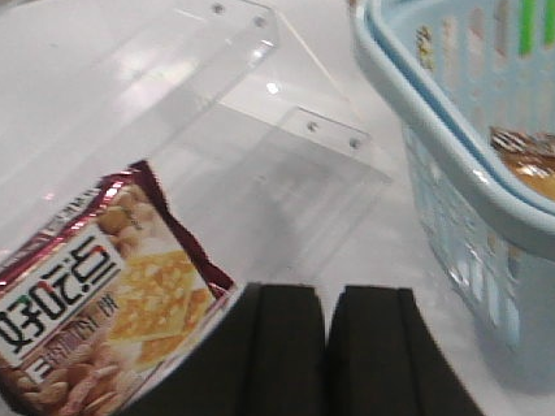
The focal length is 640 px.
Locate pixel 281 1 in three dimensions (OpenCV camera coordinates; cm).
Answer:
(0.5, -23.9, 73.7)

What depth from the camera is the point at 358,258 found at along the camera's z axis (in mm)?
475

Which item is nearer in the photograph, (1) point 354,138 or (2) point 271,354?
(2) point 271,354

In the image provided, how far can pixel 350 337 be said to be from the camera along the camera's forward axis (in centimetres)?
9.7

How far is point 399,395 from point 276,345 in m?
0.021

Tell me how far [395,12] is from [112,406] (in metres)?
0.290

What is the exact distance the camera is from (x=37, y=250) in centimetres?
36.2

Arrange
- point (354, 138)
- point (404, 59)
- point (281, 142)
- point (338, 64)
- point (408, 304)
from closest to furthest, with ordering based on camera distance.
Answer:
1. point (408, 304)
2. point (404, 59)
3. point (354, 138)
4. point (281, 142)
5. point (338, 64)

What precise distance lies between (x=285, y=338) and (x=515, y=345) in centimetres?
30.7

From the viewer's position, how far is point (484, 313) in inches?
15.69

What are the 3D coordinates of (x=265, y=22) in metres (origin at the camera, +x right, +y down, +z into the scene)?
(-0.009, -0.143, 0.491)

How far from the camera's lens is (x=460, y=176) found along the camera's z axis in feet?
0.894

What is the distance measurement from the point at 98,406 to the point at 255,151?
0.264m

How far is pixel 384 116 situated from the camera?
1.888ft

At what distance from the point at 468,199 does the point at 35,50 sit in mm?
622

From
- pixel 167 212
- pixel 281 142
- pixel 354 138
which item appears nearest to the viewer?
pixel 167 212

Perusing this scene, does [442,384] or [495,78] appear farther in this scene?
[495,78]

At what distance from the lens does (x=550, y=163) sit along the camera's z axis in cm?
42.1

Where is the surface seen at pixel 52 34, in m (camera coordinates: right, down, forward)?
(-0.261, -0.203, 0.766)

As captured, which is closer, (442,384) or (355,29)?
(442,384)

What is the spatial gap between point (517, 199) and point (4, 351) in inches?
10.53

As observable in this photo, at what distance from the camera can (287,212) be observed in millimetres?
518

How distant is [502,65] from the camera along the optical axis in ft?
1.396
